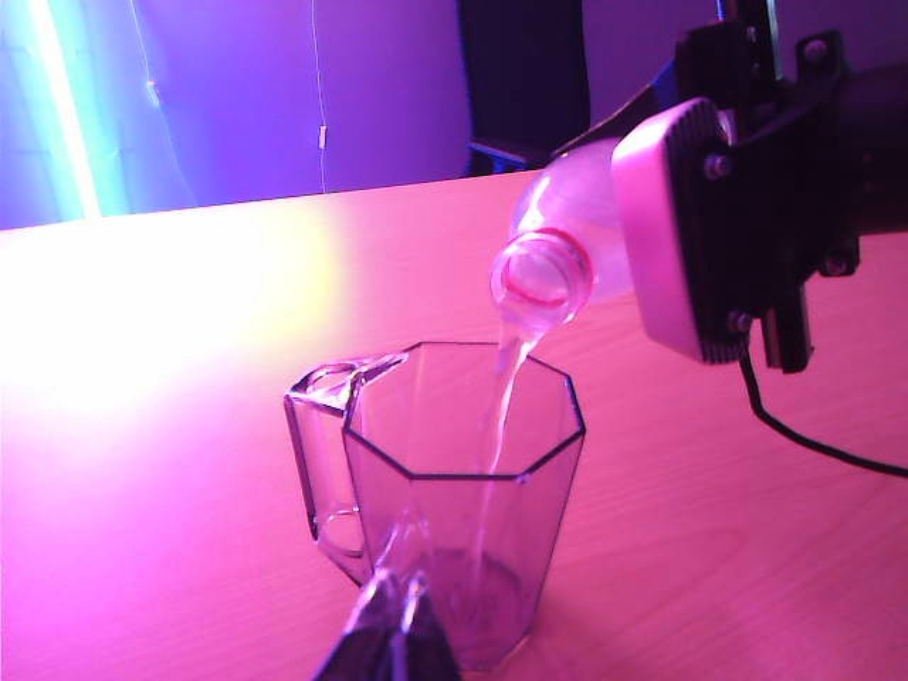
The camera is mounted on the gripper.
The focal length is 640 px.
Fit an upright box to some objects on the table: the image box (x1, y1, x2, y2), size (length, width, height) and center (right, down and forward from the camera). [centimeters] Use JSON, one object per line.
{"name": "clear plastic pitcher", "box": [285, 343, 585, 670], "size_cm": [9.4, 7.5, 10.6], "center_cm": [-0.4, 6.3, 24.6]}

